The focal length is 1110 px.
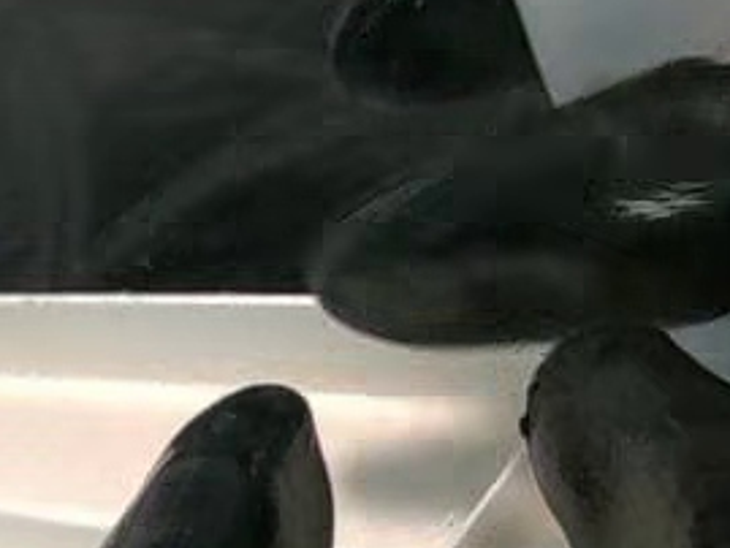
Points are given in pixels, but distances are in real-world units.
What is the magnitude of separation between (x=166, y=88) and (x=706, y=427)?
0.951ft

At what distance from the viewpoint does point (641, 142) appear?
0.106 meters

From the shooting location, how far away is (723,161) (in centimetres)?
10.2

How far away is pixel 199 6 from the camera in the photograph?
36.4cm

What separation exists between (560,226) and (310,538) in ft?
0.133

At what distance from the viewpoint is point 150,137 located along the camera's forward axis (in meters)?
0.334

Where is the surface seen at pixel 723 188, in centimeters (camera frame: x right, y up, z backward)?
(3.3, 0.8, -10.2)

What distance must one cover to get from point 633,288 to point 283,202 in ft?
0.586

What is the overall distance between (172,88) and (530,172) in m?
0.250

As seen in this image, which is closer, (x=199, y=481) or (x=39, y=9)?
(x=199, y=481)

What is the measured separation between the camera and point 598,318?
11.3 centimetres

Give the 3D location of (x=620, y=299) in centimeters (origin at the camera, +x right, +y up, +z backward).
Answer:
(2.5, -0.3, -11.0)

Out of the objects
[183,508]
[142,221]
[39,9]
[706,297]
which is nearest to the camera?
[183,508]

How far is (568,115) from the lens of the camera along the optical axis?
0.112 metres

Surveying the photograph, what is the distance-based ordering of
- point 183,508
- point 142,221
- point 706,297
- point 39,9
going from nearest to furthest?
point 183,508, point 706,297, point 142,221, point 39,9

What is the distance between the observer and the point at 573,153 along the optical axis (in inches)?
4.28

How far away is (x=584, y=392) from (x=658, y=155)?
2.5 centimetres

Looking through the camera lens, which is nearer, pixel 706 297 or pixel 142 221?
pixel 706 297

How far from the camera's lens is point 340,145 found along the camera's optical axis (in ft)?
0.930

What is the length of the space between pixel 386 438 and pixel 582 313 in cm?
8.5

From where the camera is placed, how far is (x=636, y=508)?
0.080m

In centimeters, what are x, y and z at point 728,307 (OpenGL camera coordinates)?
(3.6, -0.3, -10.9)

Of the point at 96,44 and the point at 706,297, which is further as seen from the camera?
the point at 96,44
